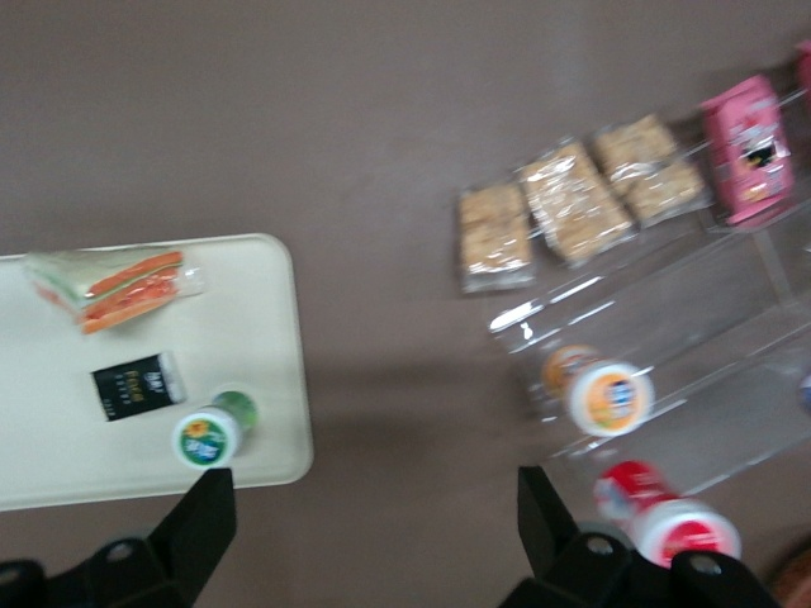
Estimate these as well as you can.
jaw tip to the gum at x=205, y=435 distance: 13.1 in
